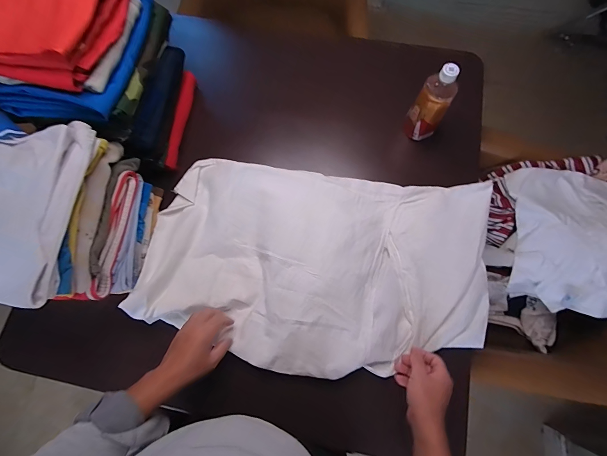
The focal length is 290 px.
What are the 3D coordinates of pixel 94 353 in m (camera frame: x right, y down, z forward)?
(-0.504, 0.303, 0.699)

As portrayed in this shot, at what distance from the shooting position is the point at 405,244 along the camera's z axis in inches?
24.67

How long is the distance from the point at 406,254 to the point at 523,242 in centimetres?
41.3

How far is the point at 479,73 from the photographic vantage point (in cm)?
76.6

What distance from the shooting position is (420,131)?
2.218 ft

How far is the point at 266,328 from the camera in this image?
584mm

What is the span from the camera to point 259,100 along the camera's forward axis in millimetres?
1846

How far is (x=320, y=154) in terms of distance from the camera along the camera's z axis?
1.418 metres

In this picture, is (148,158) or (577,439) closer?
(148,158)

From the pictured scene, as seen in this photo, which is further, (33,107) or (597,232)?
(597,232)

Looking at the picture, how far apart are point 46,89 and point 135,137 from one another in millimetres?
150

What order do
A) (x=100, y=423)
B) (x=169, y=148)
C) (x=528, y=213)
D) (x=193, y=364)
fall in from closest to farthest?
(x=100, y=423) → (x=193, y=364) → (x=169, y=148) → (x=528, y=213)

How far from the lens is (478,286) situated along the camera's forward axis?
591 millimetres

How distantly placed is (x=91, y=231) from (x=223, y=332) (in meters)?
0.304

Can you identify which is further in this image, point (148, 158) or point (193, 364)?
point (148, 158)

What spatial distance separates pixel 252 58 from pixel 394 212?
1.493 m

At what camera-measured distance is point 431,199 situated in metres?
0.649

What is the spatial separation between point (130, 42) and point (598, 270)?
3.807ft

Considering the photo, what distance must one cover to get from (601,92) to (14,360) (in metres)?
2.828

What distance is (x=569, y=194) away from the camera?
2.571ft

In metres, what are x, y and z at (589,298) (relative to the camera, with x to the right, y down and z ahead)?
(0.717, 0.176, 0.727)

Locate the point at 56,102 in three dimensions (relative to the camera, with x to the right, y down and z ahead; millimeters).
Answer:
(-408, -207, 480)

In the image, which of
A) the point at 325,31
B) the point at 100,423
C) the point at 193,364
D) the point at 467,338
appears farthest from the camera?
the point at 325,31
